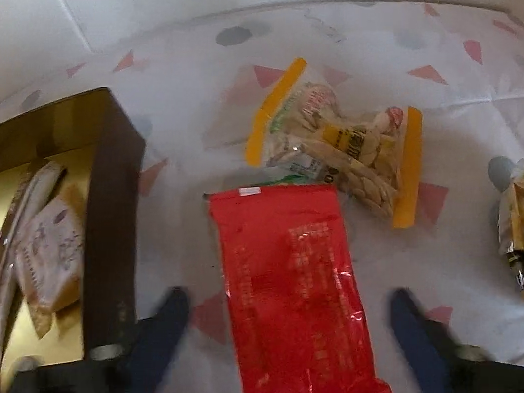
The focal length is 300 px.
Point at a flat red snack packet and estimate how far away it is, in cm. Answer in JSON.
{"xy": [296, 293], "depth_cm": 12.1}
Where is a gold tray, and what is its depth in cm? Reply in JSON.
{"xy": [108, 209], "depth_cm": 13.6}
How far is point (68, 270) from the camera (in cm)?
13.7
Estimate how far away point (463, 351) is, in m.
0.065
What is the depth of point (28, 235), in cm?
14.9
